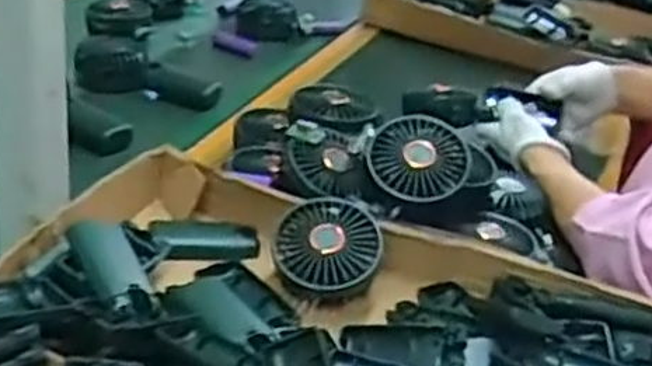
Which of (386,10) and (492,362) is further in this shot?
(386,10)

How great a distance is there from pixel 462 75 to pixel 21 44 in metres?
0.68

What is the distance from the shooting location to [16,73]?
0.61 m

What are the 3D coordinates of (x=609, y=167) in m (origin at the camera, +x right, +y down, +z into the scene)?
(0.343, -0.019, 1.090)

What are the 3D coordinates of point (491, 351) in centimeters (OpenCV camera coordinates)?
(11.3, 11.5, 61.1)

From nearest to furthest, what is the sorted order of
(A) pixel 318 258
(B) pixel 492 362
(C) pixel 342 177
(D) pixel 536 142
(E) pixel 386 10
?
1. (B) pixel 492 362
2. (A) pixel 318 258
3. (C) pixel 342 177
4. (D) pixel 536 142
5. (E) pixel 386 10

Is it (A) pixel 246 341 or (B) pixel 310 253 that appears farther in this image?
(B) pixel 310 253

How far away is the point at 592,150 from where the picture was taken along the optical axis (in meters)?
1.16

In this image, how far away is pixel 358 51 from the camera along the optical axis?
4.182 feet

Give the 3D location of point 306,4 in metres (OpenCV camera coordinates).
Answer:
(-0.036, -0.325, 1.660)

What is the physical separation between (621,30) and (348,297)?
102.2 cm

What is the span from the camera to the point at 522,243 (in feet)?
2.60

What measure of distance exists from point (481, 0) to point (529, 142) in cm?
60.6

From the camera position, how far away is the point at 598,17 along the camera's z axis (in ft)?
5.17

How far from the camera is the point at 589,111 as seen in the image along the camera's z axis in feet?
3.54

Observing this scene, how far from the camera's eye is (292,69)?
3.955 ft

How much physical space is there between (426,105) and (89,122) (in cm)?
38.0

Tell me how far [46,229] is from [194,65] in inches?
21.90

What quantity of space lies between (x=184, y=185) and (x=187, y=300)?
149mm

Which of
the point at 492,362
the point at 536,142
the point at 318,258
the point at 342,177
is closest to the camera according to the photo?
the point at 492,362

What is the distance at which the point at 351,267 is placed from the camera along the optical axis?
701mm

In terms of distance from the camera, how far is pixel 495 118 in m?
1.01
